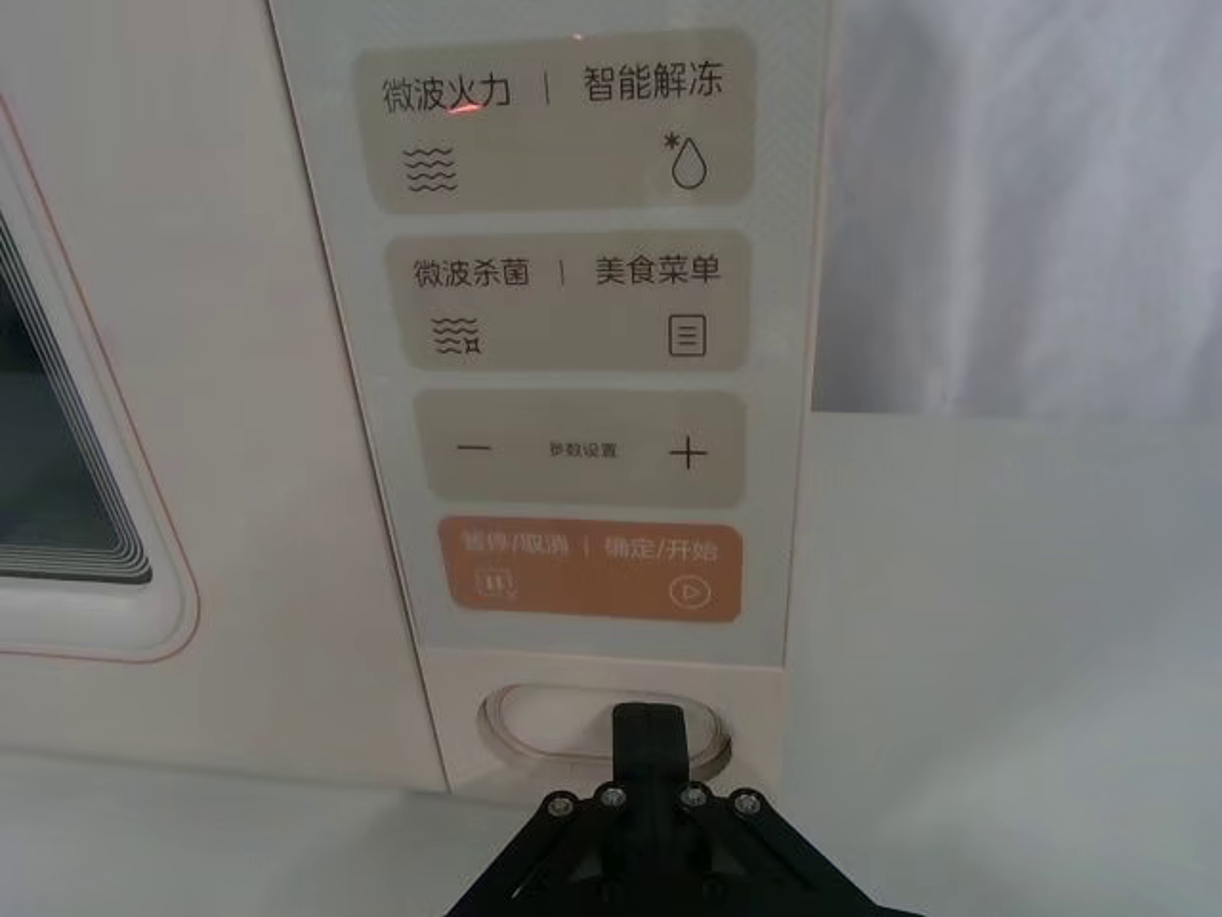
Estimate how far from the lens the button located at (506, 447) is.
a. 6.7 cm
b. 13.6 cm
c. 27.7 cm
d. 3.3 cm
b.
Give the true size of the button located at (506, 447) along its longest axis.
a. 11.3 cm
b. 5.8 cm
b.
